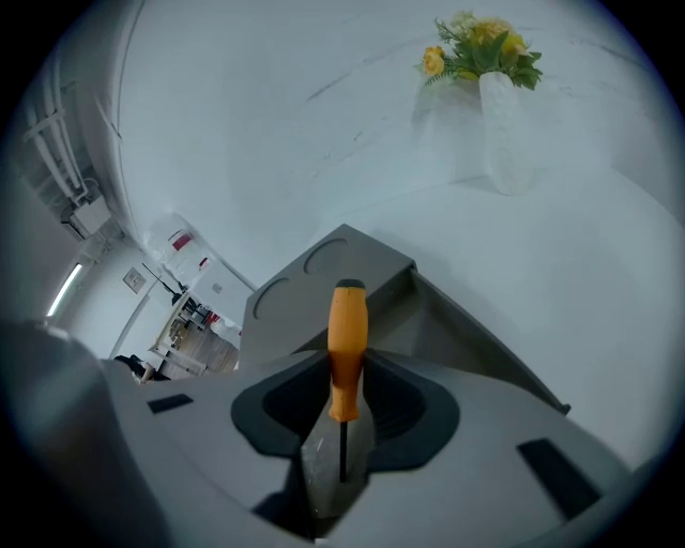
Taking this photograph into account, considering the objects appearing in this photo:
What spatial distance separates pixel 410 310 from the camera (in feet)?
0.521

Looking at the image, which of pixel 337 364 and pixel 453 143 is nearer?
pixel 337 364

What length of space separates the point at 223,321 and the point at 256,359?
148.3 cm

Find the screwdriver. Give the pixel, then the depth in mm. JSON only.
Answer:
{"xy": [347, 338], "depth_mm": 102}

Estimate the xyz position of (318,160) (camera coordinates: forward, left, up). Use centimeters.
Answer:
(35.8, 6.8, 28.2)

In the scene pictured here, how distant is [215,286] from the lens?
0.932 meters

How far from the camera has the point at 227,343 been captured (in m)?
1.859

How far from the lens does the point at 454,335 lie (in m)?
0.123

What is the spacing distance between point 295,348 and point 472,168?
0.452 metres

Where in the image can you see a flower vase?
[501, 130]

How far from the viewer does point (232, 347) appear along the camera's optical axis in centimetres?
171.2

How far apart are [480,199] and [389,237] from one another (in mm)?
181

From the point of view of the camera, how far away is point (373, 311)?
0.159m

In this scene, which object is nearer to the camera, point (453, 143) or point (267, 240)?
point (453, 143)

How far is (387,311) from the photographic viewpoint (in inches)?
6.53

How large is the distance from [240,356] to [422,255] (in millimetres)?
277

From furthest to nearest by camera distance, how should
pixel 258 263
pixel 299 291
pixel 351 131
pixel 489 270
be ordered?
pixel 258 263, pixel 351 131, pixel 299 291, pixel 489 270

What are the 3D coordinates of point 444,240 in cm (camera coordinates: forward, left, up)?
(20.9, -14.2, 4.5)

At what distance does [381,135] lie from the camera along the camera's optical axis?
0.279 m
